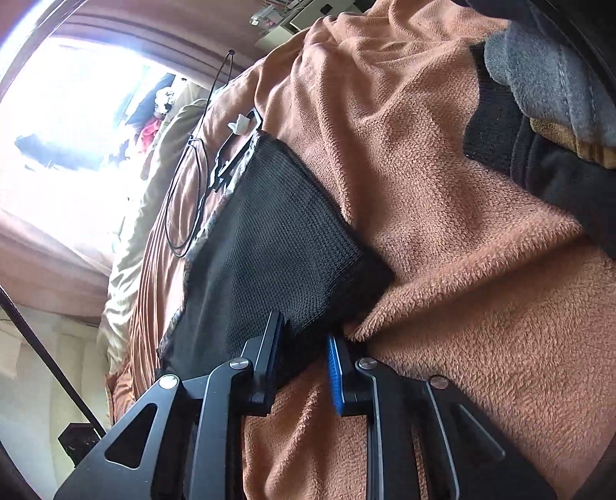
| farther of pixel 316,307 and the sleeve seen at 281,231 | sleeve seen at 281,231 |
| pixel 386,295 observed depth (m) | 0.105 |
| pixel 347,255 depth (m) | 0.112 |
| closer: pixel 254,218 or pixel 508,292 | pixel 508,292 |
